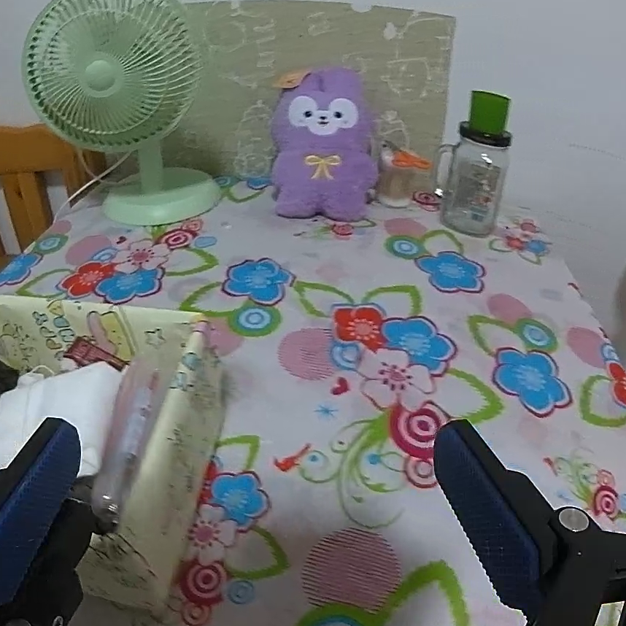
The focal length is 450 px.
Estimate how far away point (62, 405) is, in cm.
22.3
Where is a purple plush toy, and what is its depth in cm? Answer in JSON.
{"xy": [322, 148], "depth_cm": 54.6}
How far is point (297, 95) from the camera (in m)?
0.57
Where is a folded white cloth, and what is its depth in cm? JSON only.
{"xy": [55, 403], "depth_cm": 22.6}
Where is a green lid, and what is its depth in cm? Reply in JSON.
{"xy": [490, 113], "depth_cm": 46.1}
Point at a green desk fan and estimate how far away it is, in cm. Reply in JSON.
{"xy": [112, 83], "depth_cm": 43.2}
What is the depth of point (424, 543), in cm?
23.4
